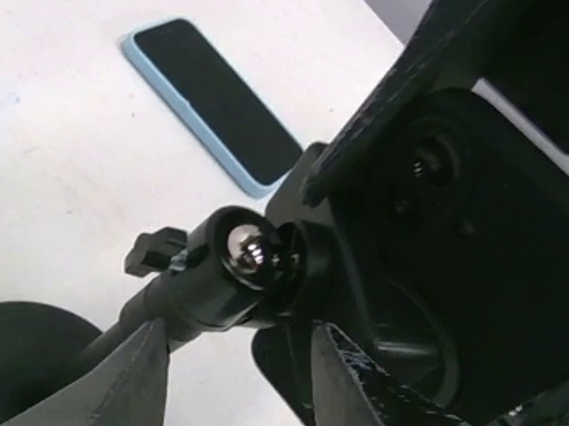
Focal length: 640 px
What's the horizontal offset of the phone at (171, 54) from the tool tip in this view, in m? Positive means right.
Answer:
-0.052
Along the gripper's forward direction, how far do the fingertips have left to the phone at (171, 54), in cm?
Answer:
32.2
